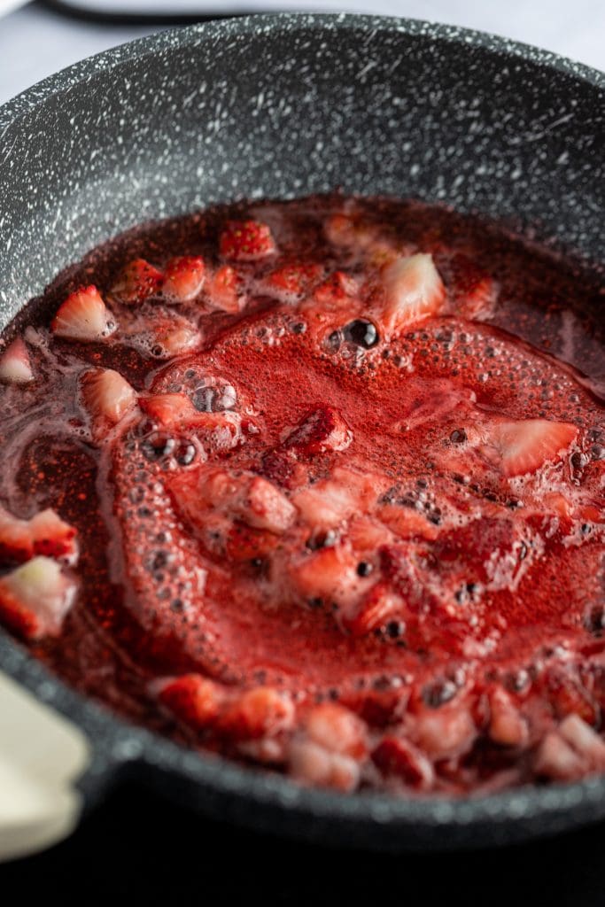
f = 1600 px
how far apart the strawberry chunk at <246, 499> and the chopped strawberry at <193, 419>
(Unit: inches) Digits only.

1.4

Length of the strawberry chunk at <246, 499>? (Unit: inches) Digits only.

1.1

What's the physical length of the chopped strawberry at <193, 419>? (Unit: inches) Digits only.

1.2

